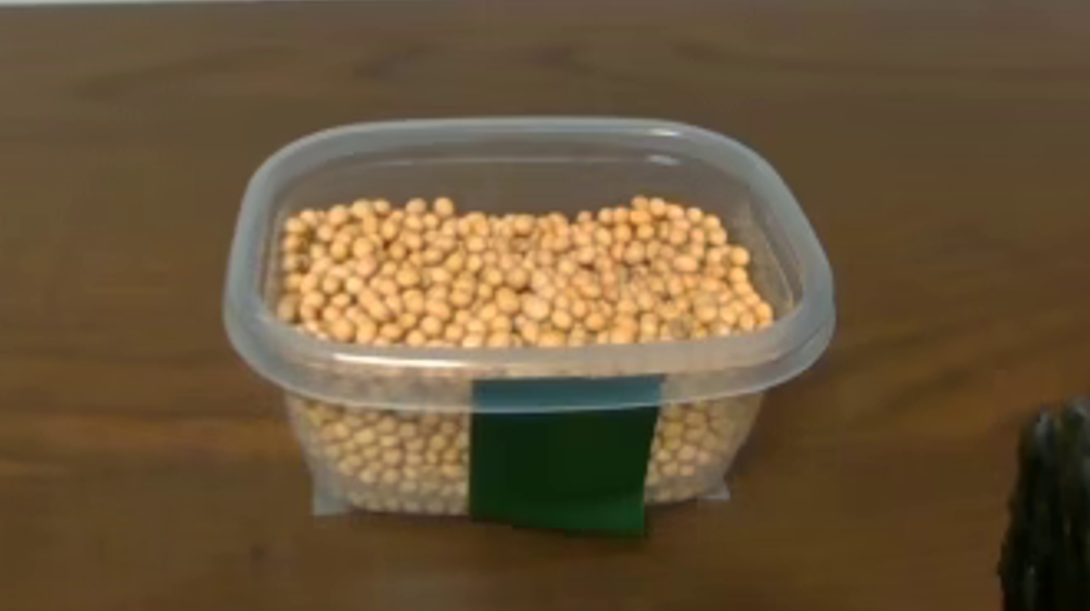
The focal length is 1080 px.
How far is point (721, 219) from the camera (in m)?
0.327
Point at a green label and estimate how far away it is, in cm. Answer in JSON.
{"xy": [559, 464], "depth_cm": 27.1}
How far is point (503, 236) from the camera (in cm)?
32.9
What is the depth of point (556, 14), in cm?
59.8
